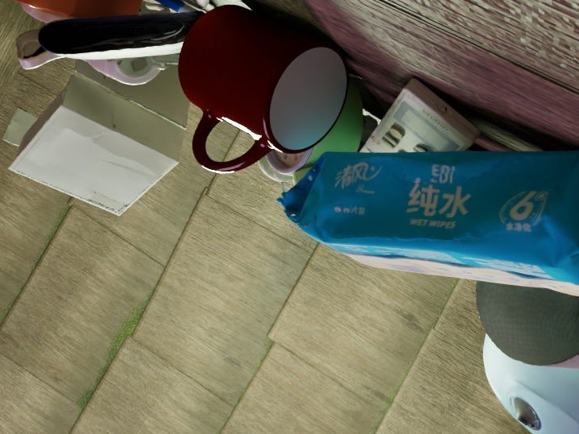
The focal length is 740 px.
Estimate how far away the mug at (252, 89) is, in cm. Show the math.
Edge pixels: (179, 83), (348, 83)
Actual size ≈ 10.7 cm
Size in pixels = 348 − 179 = 169 px
Depth = focal length × actual size ÷ size in pixels = 740 × 10.7 ÷ 169 = 46.9 cm
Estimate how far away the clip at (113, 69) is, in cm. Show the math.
Edge pixels: (28, 15), (173, 10)
Actual size ≈ 13.0 cm
Size in pixels = √((173 − 28)² + (15 − 10)²) = 145 px
Depth = focal length × actual size ÷ size in pixels = 740 × 13.0 ÷ 145 = 66.3 cm
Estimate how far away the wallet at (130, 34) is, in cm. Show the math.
Edge pixels: (37, 40), (189, 31)
Actual size ≈ 11.3 cm
Size in pixels = √((189 − 37)² + (40 − 31)²) = 152 px
Depth = focal length × actual size ÷ size in pixels = 740 × 11.3 ÷ 152 = 55.0 cm
